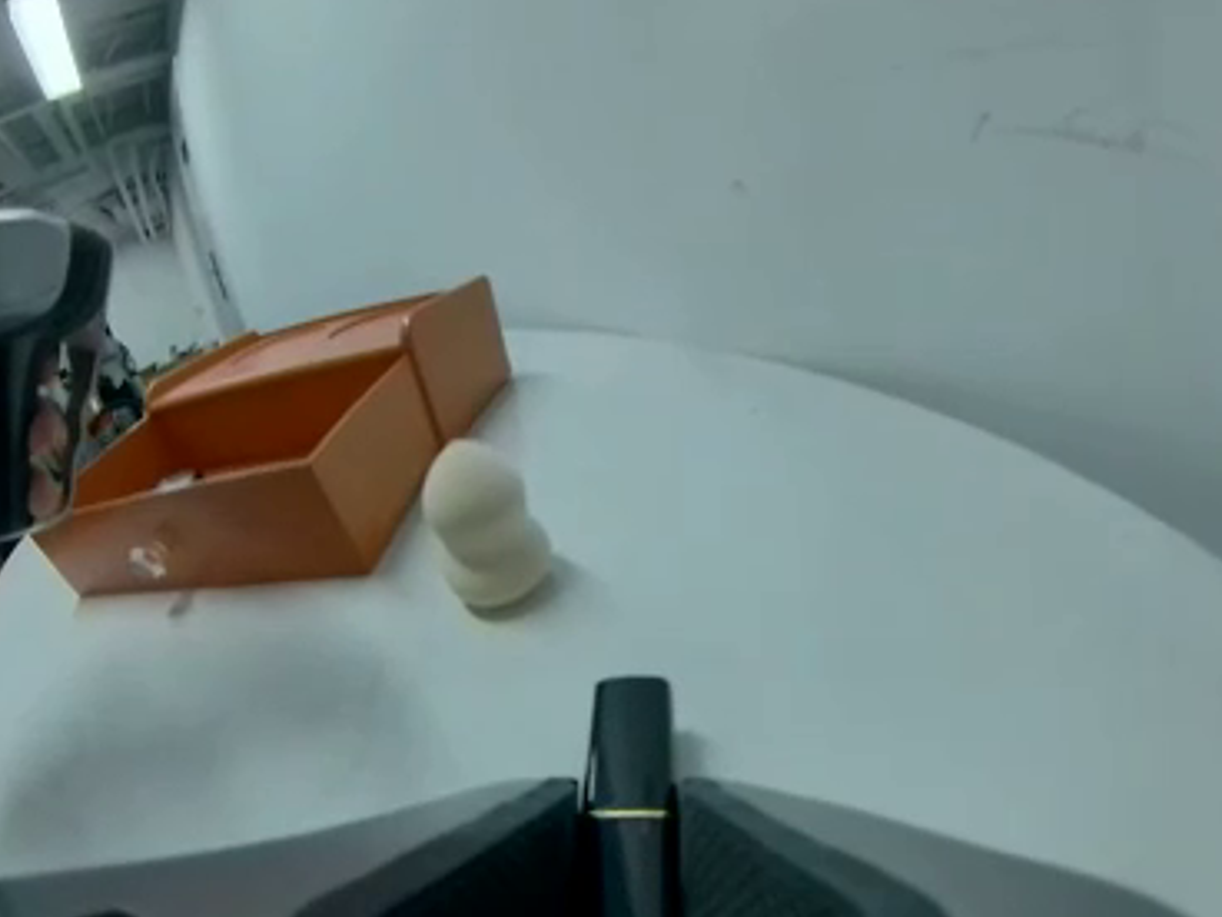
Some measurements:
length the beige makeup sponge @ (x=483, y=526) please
about 2.3 inches
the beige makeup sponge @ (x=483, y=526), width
about 1.2 inches
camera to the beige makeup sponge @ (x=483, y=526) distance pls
about 6.2 inches
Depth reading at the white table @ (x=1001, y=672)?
about 5.2 inches
